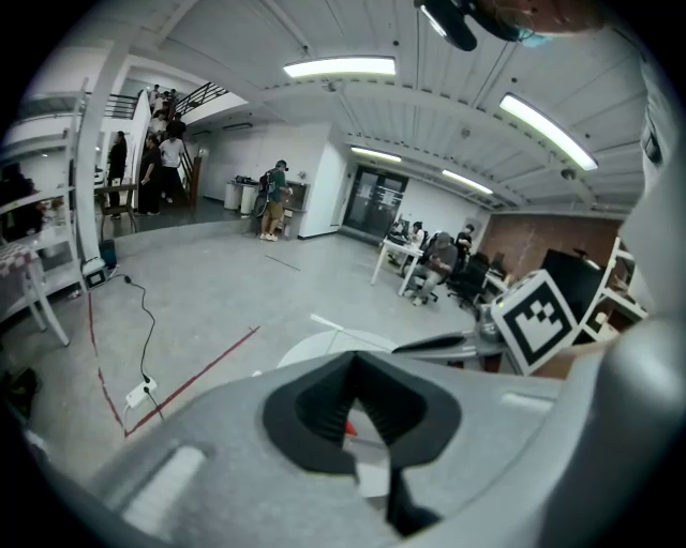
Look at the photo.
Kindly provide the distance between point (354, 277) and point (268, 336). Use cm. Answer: 172.9 centimeters
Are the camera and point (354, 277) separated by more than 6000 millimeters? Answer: no
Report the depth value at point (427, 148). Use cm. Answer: 277.9 centimeters
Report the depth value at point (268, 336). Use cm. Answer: 118.4 centimeters
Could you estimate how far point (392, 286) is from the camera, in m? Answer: 2.839 meters
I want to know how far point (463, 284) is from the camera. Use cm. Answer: 304.2 centimeters
